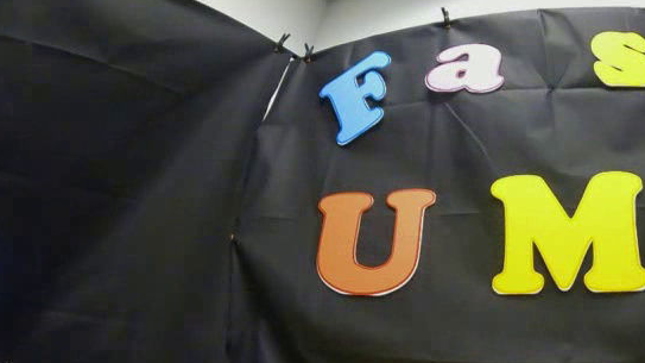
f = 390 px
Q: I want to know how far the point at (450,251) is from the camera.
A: Maybe 73.7 cm.
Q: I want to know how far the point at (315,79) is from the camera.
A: Maybe 127.7 cm.
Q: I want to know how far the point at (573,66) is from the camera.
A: Maybe 75.4 cm.
